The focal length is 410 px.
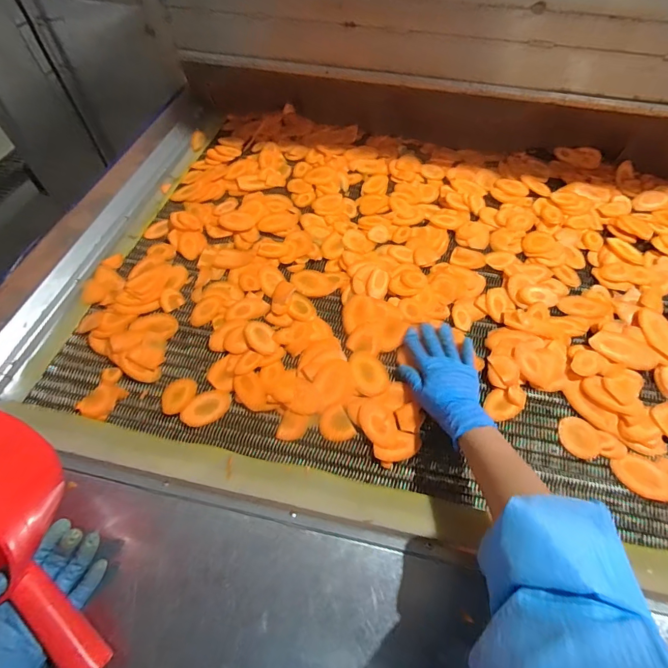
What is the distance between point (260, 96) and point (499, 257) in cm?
72.8

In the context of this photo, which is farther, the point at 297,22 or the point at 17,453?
the point at 297,22

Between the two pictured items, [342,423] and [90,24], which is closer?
[342,423]

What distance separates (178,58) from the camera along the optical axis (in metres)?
0.886

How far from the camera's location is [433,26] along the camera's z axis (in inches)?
28.46

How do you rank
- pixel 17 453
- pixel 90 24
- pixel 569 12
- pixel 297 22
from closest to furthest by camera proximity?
pixel 17 453 → pixel 569 12 → pixel 297 22 → pixel 90 24

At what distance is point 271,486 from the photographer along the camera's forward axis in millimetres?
528

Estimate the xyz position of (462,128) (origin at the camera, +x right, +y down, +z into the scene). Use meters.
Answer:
(0.310, -0.497, 0.951)

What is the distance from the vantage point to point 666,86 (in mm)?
710

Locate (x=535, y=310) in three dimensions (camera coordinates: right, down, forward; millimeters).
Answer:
(336, -41, 669)

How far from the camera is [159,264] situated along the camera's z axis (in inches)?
29.43

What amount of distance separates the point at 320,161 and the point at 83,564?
32.23 inches

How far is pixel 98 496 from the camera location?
49.8cm

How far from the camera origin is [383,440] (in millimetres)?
579

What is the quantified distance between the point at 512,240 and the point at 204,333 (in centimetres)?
59.1

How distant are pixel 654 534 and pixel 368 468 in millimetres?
378

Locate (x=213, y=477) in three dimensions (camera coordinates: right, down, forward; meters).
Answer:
(-0.151, 0.180, 0.529)

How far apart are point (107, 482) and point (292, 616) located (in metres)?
0.266

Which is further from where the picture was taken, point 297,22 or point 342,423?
point 297,22

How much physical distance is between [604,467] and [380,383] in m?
0.330

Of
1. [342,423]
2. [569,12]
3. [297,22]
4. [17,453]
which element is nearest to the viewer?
[17,453]

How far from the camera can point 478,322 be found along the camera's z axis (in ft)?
2.234

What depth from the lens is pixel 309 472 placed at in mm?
541
